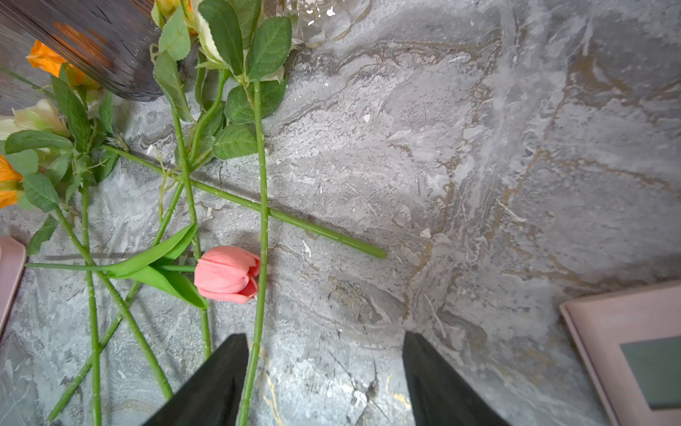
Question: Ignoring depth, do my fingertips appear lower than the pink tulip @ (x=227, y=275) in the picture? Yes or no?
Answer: Yes.

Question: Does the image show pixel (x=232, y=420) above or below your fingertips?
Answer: In the image, pixel (x=232, y=420) is below the fingertips.

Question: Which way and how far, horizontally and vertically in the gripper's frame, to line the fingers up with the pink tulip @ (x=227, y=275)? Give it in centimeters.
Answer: Move the gripper 6.8 cm to the left and 2.0 cm down.

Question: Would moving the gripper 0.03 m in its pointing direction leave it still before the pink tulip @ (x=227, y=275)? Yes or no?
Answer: yes

